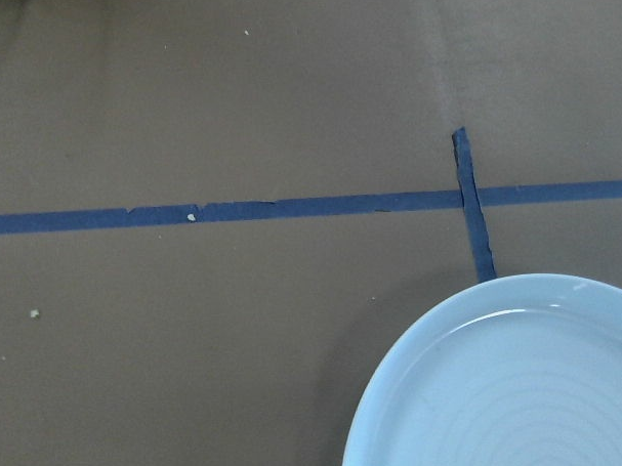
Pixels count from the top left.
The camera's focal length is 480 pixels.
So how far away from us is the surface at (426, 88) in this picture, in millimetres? 261 millimetres
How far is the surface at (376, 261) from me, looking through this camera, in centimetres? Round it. 23 centimetres
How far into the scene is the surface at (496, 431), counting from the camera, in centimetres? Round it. 20 centimetres
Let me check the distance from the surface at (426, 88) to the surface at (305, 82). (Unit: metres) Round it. 0.07 metres
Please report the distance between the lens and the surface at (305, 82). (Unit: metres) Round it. 0.26 metres
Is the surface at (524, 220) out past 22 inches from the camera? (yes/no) no
